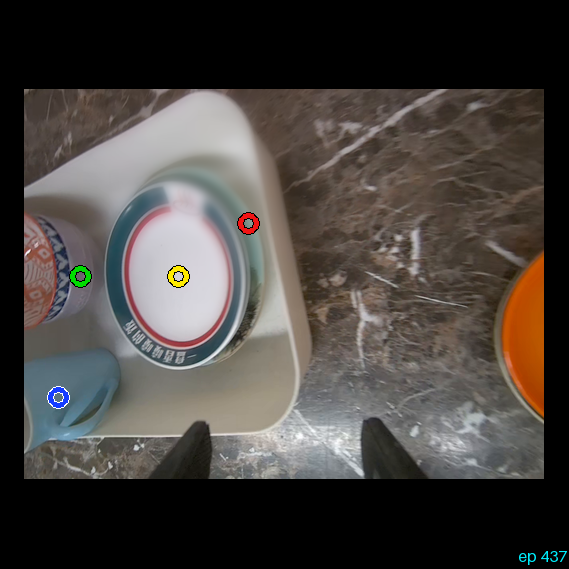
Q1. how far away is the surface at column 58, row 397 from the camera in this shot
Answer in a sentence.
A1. The distance from the camera to the surface at column 58, row 397 is 11.0 inches.

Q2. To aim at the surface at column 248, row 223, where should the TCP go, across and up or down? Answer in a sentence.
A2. For the TCP to aim directly at the surface at column 248, row 223, the required in-plane correction is 1.3 inches left and 0.8 inches up.

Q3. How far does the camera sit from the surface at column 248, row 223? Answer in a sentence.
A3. As far as I can tell, the surface at column 248, row 223 is 9.9 inches from the camera.

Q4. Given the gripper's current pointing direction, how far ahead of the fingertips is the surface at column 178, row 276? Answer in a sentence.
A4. To be level with the surface at column 178, row 276, the gripper must still advance 8.0 inches.

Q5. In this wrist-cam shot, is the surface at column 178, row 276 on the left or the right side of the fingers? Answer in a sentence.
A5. Relative to the end effector, the surface at column 178, row 276 falls on the left.

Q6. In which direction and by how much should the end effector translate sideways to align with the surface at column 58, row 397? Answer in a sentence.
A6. For the fingers to line up with the surface at column 58, row 397, the hand should shift 9.3 inches left.

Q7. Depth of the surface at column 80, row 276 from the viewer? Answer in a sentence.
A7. The distance from the camera to the surface at column 80, row 276 is 11.5 inches.

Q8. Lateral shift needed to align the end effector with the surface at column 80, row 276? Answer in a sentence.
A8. The horizontal offset in the image from the tool tip to the surface at column 80, row 276 is 8.8 inches left.

